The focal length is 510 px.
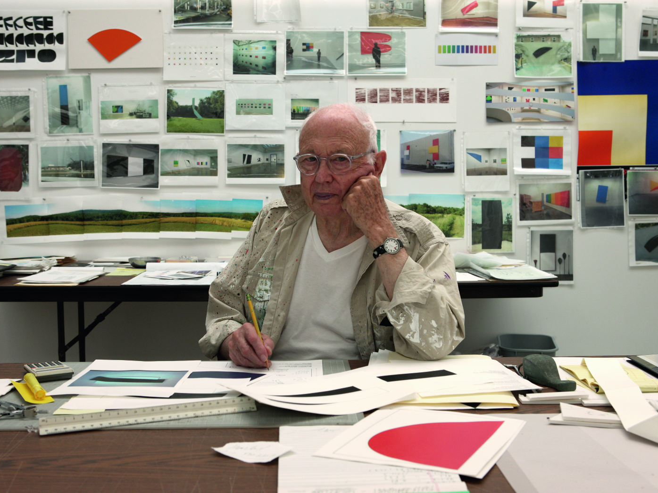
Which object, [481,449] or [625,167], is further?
[625,167]

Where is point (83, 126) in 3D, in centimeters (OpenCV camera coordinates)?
(-124, -61, 259)

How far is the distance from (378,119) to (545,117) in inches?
33.9

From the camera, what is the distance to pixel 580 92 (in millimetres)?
2590

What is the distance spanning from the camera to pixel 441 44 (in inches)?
101

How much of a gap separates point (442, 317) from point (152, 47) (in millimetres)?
2178

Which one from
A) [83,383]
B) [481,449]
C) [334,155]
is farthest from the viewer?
[334,155]

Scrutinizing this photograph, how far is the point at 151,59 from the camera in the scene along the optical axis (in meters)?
2.56

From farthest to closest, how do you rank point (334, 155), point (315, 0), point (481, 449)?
point (315, 0), point (334, 155), point (481, 449)

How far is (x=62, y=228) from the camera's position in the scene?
2.63m

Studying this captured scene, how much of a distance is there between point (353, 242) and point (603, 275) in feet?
6.21

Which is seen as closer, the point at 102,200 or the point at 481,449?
the point at 481,449

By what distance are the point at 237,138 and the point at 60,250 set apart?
1.08 metres

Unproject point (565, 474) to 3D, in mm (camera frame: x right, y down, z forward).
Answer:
(302, 291, 644)

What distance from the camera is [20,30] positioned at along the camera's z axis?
2.55m

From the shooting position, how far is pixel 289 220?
4.71 ft

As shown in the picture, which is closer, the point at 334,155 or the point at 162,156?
the point at 334,155

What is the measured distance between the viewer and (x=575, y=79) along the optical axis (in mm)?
2587

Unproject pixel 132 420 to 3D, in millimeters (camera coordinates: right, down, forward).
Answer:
(-305, 270, 791)

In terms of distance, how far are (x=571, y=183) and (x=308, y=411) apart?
2320mm

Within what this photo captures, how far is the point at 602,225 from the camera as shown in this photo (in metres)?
2.66

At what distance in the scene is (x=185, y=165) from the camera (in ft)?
8.56

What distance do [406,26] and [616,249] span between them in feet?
5.25
